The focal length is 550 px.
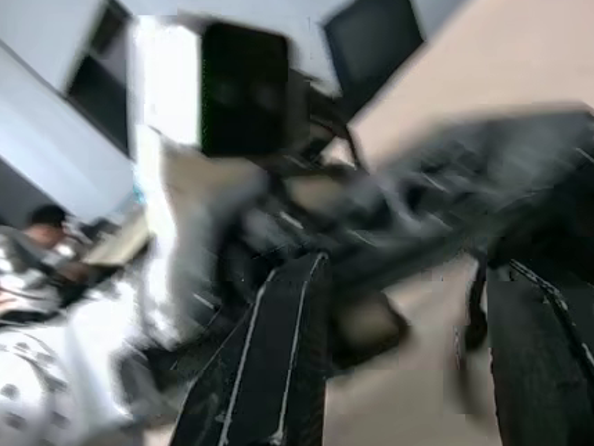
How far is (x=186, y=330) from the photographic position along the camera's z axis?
153 mm

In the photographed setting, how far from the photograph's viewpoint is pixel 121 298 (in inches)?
8.14

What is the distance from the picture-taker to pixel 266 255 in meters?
0.137

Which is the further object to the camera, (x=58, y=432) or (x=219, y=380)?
(x=58, y=432)

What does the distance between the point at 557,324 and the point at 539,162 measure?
39 mm

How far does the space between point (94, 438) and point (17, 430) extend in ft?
0.097

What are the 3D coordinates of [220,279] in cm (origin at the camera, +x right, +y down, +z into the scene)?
(-2.0, 1.5, 14.8)

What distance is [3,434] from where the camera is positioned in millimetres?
221

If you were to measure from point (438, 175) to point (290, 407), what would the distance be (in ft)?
0.192

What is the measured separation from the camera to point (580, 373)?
2.43 inches

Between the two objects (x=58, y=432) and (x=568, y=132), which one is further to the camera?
(x=58, y=432)

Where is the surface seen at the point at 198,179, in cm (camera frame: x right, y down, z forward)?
(-3.0, -1.3, 17.2)

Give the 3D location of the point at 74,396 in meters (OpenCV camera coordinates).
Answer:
(-0.084, 0.066, 0.216)

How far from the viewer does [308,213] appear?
0.128m

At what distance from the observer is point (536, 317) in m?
0.070

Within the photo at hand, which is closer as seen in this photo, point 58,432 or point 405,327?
point 405,327

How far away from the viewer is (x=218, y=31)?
0.149 m

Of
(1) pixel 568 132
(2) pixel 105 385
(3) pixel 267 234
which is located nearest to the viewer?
(1) pixel 568 132

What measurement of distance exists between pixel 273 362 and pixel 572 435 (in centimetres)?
3.6

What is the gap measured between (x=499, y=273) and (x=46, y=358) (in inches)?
7.69

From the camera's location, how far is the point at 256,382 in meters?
0.065

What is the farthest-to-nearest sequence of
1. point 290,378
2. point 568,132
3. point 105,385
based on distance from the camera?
1. point 105,385
2. point 568,132
3. point 290,378
